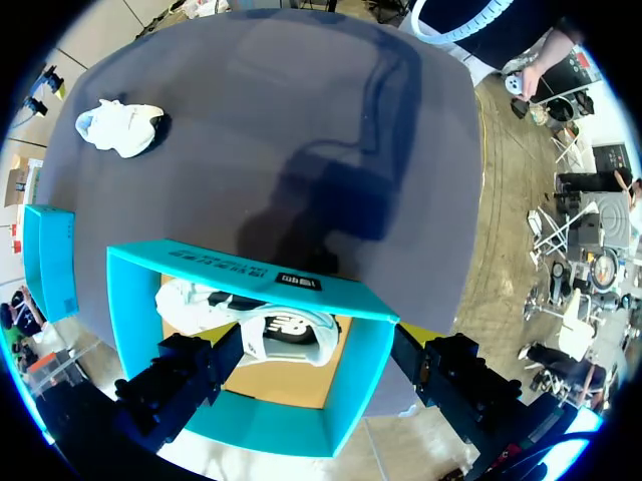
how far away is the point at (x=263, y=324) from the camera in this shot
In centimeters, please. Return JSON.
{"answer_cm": 22.4}
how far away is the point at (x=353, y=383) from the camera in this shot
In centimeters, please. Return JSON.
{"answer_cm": 26.1}
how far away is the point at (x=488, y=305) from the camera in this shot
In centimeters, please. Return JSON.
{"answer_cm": 126.0}
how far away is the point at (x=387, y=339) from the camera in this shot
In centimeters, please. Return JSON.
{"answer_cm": 20.8}
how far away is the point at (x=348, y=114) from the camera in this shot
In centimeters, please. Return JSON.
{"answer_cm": 31.9}
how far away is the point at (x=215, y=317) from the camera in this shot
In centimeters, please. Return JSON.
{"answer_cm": 23.6}
